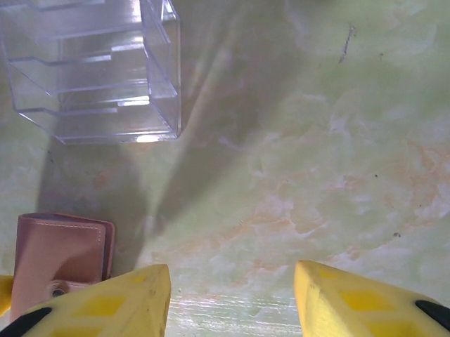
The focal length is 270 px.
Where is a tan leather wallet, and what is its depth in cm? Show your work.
Location: (63, 250)
Opposite edges: (14, 265), (110, 273)
Apparent size = √((110 - 14)² + (273 - 265)²) = 96 px
True size ≈ 7.4 cm
Depth = focal length × true size / apparent size = 270 × 7.4 / 96 = 20.8 cm
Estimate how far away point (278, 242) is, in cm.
19.7
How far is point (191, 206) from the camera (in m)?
0.209
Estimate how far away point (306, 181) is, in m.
0.194
